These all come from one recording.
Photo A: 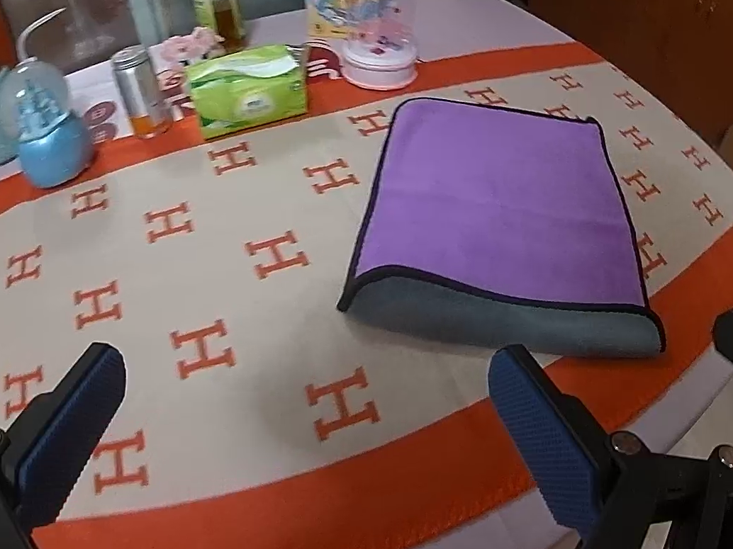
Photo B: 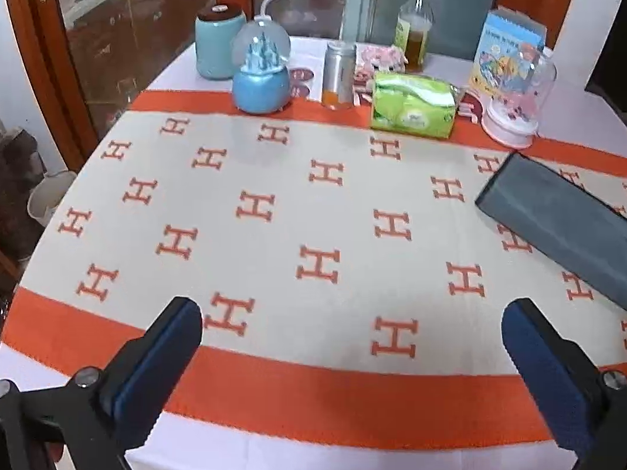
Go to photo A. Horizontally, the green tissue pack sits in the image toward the left.
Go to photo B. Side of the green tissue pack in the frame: right.
